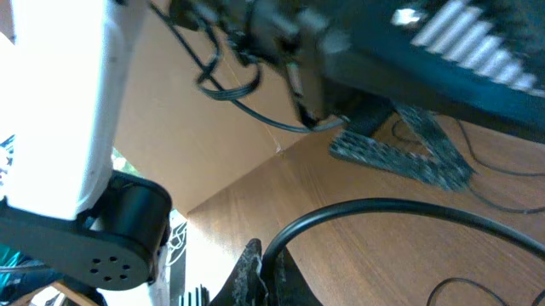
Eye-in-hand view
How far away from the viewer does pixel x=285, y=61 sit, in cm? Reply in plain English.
The z-distance from the camera to pixel x=285, y=61 is 10.3 cm.
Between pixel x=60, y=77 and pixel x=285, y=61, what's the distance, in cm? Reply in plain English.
Straight-line distance, pixel x=60, y=77 to pixel x=285, y=61: 14.1 cm.
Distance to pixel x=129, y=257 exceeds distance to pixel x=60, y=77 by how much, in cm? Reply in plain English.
With pixel x=60, y=77 set to zero depth, pixel x=129, y=257 sits at 6.0 cm.
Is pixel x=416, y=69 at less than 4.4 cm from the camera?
no
